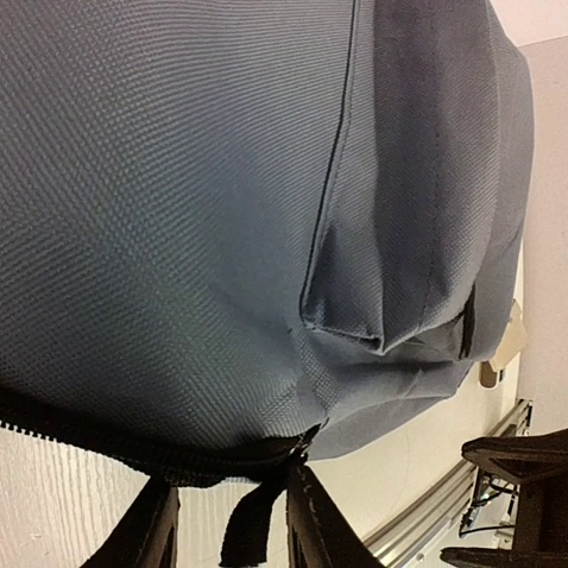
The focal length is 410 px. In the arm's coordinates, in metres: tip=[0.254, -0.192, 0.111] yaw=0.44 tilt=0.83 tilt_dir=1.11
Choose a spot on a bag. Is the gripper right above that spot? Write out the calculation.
Bag: pixel (194, 238)
Going straight down, the gripper lands at: (226, 473)
Gap right in the picture ≈ -0.007 m
Gap up in the picture ≈ 0.061 m
Picture right, in the arm's axes = (cos(yaw), sin(yaw)) = (cos(0.44), sin(0.44)) = (0.905, 0.426)
Picture up, in the arm's axes = (-sin(yaw), cos(yaw)) = (-0.426, 0.905)
Move = gap right × picture right + gap up × picture up = -0.007 × (0.905, 0.426) + 0.061 × (-0.426, 0.905) = (-0.032, 0.052) m
Goal = tip + move = (0.254, -0.192) + (-0.032, 0.052) = (0.222, -0.140) m
Distance to move = √((-0.032)² + 0.052²) = 0.061 m
Lined up (within 0.02 m)? 0.061 ≥ 0.02, so no
